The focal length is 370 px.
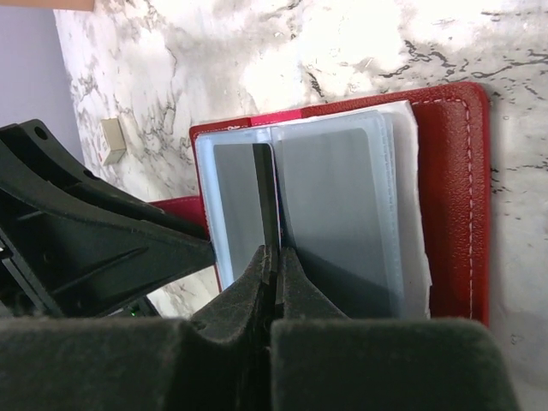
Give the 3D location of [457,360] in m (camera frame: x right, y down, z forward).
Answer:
(0.015, 0.013, 0.030)

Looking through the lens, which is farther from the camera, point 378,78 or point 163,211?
point 163,211

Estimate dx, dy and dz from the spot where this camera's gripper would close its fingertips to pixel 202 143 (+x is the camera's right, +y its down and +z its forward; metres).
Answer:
(-0.038, -0.051, 0.037)

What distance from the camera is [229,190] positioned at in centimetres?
17.3

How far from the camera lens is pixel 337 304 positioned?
0.12 metres

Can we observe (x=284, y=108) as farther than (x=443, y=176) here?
Yes

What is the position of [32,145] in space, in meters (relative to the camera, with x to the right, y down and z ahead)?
(-0.123, -0.030, 0.195)

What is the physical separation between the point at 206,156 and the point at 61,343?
6.20 inches

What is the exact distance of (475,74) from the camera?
0.270ft

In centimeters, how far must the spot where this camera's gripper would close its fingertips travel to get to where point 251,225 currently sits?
2.1

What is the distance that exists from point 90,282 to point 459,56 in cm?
19.1

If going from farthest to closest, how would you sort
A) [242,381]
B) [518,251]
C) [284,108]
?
1. [284,108]
2. [518,251]
3. [242,381]

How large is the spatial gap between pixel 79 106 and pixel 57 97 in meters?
0.09

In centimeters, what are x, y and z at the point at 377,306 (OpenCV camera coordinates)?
(3.1, 3.0, 10.9)

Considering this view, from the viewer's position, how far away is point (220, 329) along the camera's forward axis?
0.07 m

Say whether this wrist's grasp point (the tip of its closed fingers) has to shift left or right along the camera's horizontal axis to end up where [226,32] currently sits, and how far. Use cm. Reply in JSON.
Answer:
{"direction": "left", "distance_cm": 2.3}

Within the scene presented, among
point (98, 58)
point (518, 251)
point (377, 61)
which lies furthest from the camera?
point (98, 58)

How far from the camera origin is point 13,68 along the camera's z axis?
52.7cm

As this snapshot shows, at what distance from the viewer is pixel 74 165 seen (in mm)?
212

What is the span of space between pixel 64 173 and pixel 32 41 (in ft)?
1.47

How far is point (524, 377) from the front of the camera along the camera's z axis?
0.09m

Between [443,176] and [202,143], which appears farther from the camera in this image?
[202,143]

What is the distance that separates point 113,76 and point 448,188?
0.32 meters

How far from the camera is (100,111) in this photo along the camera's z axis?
0.40 meters

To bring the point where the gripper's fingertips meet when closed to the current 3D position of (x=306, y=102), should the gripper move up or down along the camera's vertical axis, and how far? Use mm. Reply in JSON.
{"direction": "up", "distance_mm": 57}

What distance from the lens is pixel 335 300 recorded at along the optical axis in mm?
124

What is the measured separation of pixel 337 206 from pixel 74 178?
15.5 centimetres
